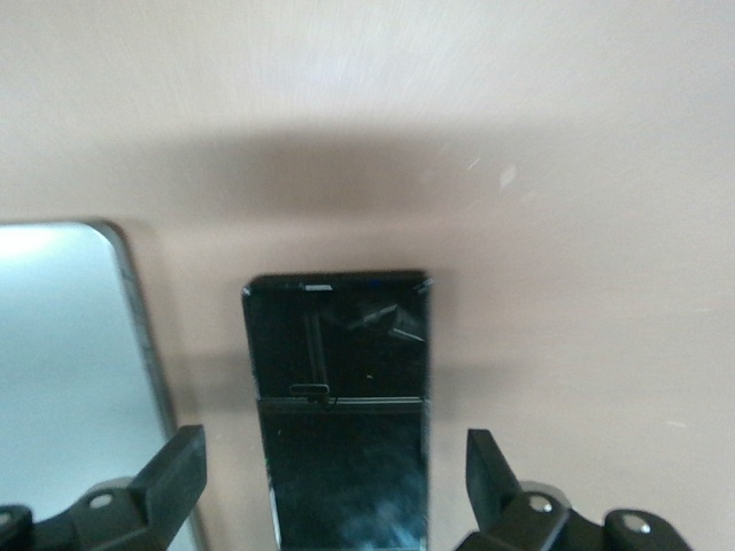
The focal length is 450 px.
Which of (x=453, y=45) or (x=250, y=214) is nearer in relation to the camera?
(x=453, y=45)

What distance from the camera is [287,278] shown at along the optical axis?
0.167m

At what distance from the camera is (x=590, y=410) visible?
19.3 centimetres

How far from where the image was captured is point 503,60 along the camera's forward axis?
14.5 cm

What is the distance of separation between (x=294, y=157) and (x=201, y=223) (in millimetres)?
43

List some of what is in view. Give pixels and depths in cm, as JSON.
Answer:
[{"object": "phone", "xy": [339, 392], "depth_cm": 17.3}]

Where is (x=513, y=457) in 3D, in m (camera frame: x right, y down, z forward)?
(0.066, 0.083, 0.202)

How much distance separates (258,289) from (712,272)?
17.3 centimetres

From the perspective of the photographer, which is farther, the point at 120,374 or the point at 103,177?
the point at 120,374

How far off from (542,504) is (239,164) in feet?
0.455

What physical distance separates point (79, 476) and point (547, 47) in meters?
0.262

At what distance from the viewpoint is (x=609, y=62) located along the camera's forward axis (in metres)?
0.145

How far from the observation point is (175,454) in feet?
0.422

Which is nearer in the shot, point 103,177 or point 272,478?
point 103,177

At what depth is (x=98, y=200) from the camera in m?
0.162

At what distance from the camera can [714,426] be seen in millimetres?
196

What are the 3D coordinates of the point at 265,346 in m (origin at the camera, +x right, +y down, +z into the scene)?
(-0.039, 0.026, 0.167)

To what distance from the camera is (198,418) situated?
0.196 m
